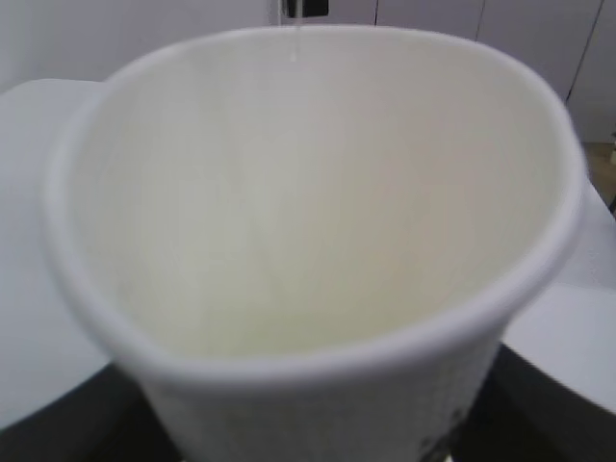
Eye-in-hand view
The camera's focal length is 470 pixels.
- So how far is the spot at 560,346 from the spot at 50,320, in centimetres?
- 26.7 cm.
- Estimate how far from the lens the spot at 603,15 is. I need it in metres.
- 1.173 m.
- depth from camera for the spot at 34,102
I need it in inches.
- 18.5 in.
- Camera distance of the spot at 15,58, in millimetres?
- 518 mm.
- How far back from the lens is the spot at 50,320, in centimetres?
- 25.3 cm.
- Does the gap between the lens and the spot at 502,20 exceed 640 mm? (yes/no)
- Yes.
